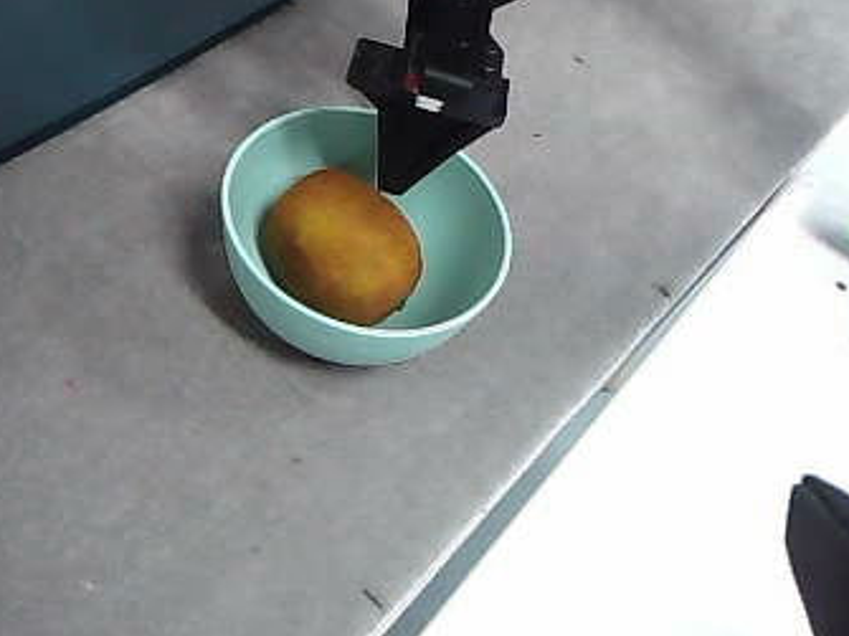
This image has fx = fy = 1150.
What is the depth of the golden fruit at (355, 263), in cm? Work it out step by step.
Real size ≈ 6.8 cm
Edges: (284, 191), (400, 308)
Size in pixels = sqrt((400 - 284)^2 + (308 - 191)^2) = 165 px
Distance = focal length * real size / size in pixels = 1150 * 6.8 / 165 = 47.4 cm
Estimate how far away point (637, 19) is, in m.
0.68
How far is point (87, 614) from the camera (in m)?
0.39
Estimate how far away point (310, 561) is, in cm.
41.9
